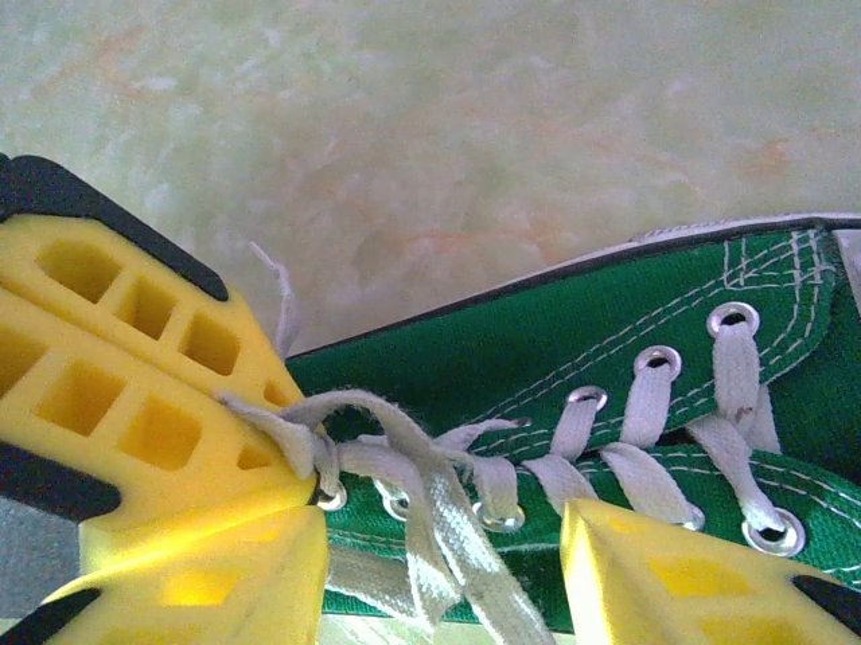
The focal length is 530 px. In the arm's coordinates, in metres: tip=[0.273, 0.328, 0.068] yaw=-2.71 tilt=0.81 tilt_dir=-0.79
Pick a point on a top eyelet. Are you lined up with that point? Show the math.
Top eyelet: pixel (662, 355)
Spot straight below the gripper: (444, 528)
Error right in the image ≈ 0.041 m
Error up in the image ≈ 0.032 m
Image right, in the arm's axes = (cos(yaw), sin(yaw)) = (cos(-2.71), sin(-2.71)) = (-0.908, -0.418)
Image up, in the arm's axes = (-sin(yaw), cos(yaw)) = (0.418, -0.908)
Move = error right × image right + error up × image up = 0.041 × (-0.908, -0.418) + 0.032 × (0.418, -0.908) = (-0.024, -0.046) m
Goal = tip + move = (0.273, 0.328) + (-0.024, -0.046) = (0.249, 0.282) m
Length of the move = √((-0.024)² + (-0.046)²) = 0.052 m
Lined up (within 0.02 m)? 0.052 ≥ 0.02, so no
